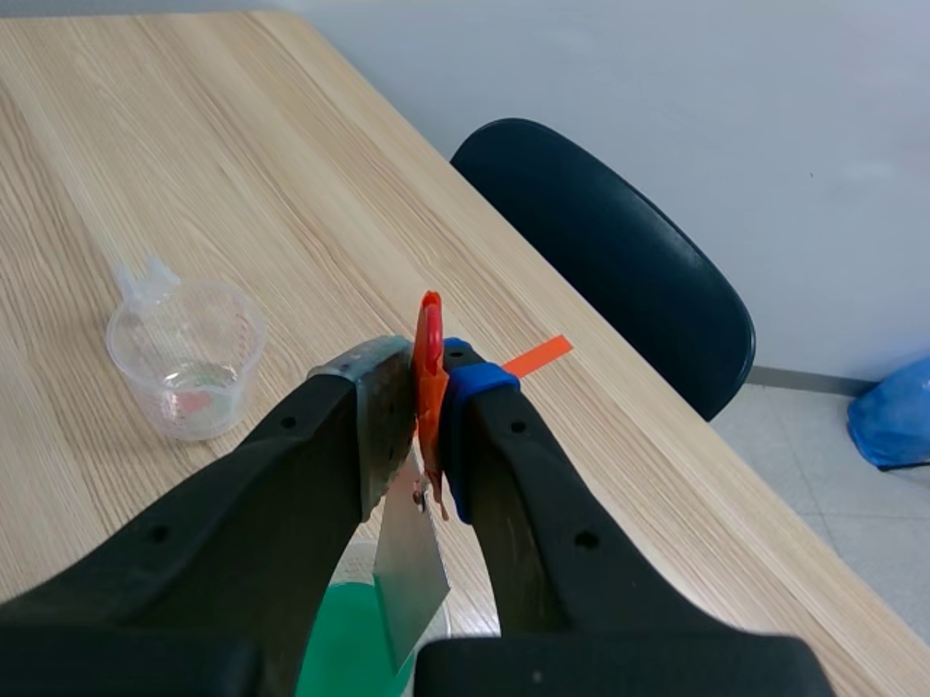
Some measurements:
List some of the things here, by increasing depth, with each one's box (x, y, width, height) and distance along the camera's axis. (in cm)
green container: [295, 540, 154, 157], 33.2 cm
clear plastic measuring cup: [106, 257, 160, 183], 44.7 cm
orange strip: [501, 335, 72, 44], 53.4 cm
dark chair: [452, 119, 302, 301], 63.9 cm
blue plastic bag: [849, 357, 81, 112], 158.6 cm

